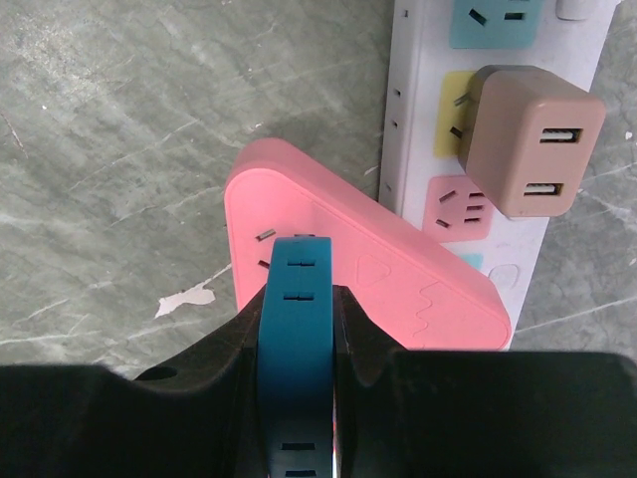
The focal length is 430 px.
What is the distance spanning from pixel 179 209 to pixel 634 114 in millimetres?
233

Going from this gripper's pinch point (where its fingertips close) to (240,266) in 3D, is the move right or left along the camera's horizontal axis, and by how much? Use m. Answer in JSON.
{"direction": "left", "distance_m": 0.026}

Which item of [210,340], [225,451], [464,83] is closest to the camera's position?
[225,451]

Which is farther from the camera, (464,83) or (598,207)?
(598,207)

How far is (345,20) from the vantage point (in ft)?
0.563

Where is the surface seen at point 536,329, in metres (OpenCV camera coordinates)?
(0.148, 0.061, 0.290)

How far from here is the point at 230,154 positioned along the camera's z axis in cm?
19.2

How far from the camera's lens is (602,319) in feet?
0.976

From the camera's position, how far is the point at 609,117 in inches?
8.47

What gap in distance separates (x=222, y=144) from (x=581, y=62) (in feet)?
0.490

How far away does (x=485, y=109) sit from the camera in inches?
5.84

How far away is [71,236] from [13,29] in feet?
0.283

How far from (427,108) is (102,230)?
15.3 cm

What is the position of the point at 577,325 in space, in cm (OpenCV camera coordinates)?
(18.0, 6.0, 29.6)

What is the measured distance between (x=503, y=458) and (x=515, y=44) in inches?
6.51

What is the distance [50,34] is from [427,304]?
17.5 cm

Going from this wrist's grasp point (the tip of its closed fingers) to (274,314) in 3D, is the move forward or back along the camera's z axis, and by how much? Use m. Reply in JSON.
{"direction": "back", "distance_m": 0.048}

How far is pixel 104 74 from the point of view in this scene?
0.167m

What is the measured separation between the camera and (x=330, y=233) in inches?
6.19

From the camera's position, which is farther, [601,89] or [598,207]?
[598,207]

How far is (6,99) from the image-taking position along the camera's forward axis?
0.544 feet

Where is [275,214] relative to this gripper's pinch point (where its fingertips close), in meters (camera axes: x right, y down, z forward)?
(-0.012, -0.027, 0.005)

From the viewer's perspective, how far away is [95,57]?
164mm

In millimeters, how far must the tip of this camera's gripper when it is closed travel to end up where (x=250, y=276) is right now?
30

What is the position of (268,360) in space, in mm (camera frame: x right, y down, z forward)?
(-11, 26, 94)

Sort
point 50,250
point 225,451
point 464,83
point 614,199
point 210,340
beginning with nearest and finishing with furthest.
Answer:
point 225,451, point 210,340, point 464,83, point 50,250, point 614,199

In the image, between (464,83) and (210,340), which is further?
(464,83)
